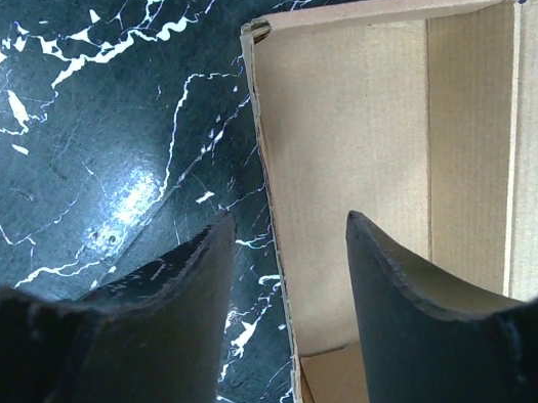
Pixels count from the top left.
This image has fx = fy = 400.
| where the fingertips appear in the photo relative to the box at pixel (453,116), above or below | Below |
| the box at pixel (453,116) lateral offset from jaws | Right by 8cm |
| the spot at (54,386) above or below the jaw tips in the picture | Below |
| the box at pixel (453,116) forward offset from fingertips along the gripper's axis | 6cm |
